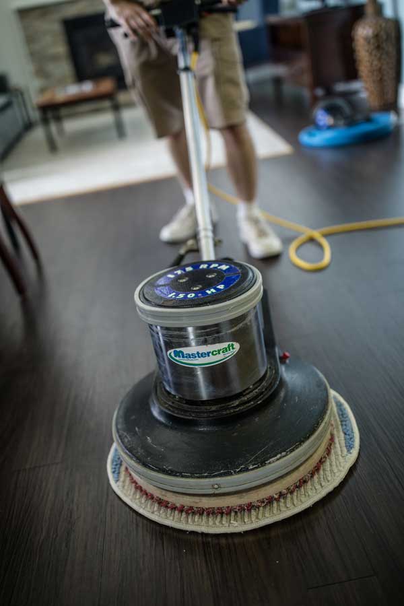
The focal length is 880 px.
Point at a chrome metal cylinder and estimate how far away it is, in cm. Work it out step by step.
Pixel: (206, 328)
Endpoints: (190, 264), (223, 396)
Apparent size = √((223 − 190)² + (396 − 264)²) = 136 px
Real size ≈ 28.1 cm
Distance = focal length × real size / apparent size = 880 × 28.1 / 136 = 181.8 cm
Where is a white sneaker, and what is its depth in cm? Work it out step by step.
Pixel: (183, 225)
Endpoints: (160, 239), (213, 206)
Apparent size = √((213 − 160)² + (239 − 206)²) = 62 px
Real size ≈ 22.3 cm
Distance = focal length × real size / apparent size = 880 × 22.3 / 62 = 316.5 cm
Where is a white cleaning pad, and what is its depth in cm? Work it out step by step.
Pixel: (252, 500)
Endpoints: (139, 512), (353, 462)
Apparent size = √((353 − 139)² + (512 − 462)²) = 220 px
Real size ≈ 45.9 cm
Distance = focal length × real size / apparent size = 880 × 45.9 / 220 = 183.6 cm
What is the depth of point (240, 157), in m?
2.792
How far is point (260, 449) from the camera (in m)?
1.799
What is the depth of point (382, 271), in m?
2.565
